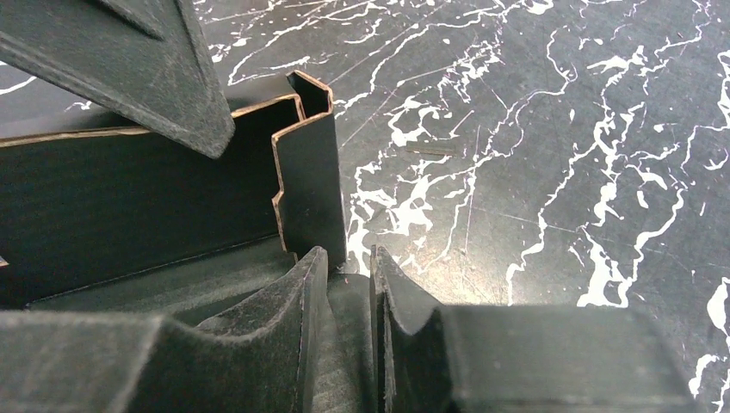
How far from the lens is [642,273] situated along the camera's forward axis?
0.191 metres

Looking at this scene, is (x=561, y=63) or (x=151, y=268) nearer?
(x=151, y=268)

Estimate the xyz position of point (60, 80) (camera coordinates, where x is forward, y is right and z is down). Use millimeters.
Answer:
(89, -74, -31)

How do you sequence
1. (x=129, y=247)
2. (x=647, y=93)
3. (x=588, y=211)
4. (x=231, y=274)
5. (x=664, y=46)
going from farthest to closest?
(x=664, y=46) → (x=647, y=93) → (x=588, y=211) → (x=231, y=274) → (x=129, y=247)

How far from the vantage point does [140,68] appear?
0.100 metres

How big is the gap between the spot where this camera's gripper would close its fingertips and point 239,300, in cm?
5.6

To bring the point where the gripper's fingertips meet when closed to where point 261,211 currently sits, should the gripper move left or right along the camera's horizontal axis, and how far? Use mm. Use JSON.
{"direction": "left", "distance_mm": 38}

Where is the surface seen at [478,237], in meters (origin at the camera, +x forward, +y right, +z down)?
(0.193, 0.058, 0.014)

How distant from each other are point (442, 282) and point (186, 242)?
0.118m

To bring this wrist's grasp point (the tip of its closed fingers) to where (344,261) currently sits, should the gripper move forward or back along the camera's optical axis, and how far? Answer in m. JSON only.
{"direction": "forward", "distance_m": 0.028}

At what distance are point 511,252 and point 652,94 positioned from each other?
18.4 cm

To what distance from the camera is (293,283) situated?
0.103 m

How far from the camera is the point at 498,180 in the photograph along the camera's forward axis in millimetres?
213

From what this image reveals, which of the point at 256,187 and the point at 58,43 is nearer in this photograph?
the point at 58,43

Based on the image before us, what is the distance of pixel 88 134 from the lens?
0.110 metres

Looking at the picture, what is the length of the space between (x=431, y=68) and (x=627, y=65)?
15.4cm

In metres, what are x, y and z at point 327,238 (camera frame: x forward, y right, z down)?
(0.155, -0.016, 0.012)

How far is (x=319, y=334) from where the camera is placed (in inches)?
6.09

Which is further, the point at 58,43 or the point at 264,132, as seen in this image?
the point at 264,132

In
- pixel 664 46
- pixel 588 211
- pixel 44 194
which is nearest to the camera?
pixel 44 194

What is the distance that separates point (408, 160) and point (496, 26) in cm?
15.8

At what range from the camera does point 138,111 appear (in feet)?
0.336

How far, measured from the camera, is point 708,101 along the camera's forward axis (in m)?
0.266

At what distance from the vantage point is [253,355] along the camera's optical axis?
0.060m

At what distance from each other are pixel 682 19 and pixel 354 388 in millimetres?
402

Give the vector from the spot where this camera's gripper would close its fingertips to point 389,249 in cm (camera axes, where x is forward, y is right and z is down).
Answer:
(3.6, 2.0, 0.2)

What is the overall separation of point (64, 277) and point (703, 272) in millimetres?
303
